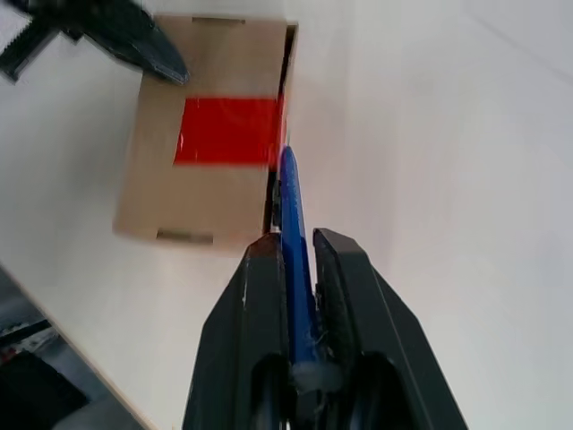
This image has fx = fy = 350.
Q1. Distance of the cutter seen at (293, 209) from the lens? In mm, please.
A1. The camera is 100 mm from the cutter seen at (293, 209).

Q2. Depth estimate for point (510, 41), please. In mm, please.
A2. That's 260 mm.

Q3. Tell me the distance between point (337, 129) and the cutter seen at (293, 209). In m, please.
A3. Straight line: 0.167 m.

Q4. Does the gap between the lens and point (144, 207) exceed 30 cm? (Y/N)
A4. N

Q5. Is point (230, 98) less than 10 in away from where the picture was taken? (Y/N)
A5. Y

